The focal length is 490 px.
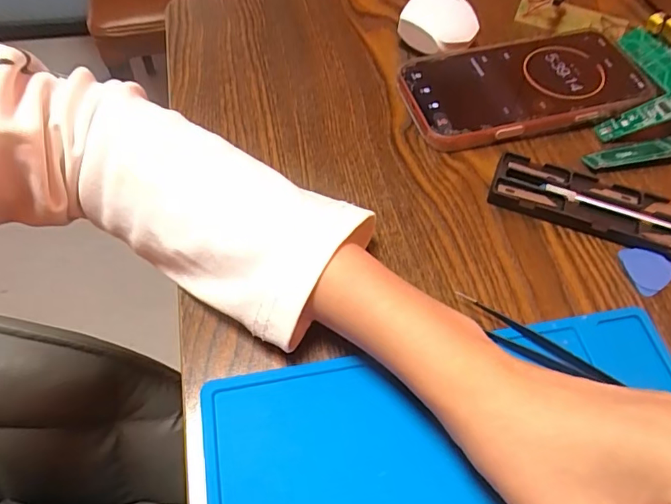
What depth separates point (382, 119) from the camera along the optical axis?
336 millimetres

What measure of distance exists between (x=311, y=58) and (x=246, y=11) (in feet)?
0.23

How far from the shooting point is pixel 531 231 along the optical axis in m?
0.29

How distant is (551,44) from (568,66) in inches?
1.00

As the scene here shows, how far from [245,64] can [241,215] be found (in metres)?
0.18

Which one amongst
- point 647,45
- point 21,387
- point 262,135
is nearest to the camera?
point 262,135

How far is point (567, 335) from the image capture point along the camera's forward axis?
24.7cm

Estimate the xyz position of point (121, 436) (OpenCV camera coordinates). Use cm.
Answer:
(-18.8, 16.2, 42.9)

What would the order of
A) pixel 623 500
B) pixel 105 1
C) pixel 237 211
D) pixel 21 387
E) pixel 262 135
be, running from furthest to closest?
pixel 105 1 → pixel 21 387 → pixel 262 135 → pixel 237 211 → pixel 623 500

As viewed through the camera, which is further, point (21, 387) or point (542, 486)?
point (21, 387)

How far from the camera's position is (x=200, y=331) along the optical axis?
244 millimetres

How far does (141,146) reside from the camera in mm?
246

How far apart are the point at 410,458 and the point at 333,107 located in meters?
0.23

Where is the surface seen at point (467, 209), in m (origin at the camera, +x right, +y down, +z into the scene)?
(0.079, -0.025, 0.295)

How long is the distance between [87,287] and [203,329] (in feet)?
3.77

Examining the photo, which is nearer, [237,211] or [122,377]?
[237,211]

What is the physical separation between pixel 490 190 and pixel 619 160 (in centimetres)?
9.3

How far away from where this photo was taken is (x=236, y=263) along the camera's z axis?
222mm

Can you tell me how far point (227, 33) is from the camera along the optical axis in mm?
381

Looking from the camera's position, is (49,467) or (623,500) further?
(49,467)

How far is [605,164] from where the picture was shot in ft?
1.03

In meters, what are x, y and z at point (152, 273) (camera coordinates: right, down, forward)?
(-0.436, 0.053, 1.187)

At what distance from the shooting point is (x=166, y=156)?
0.24 m
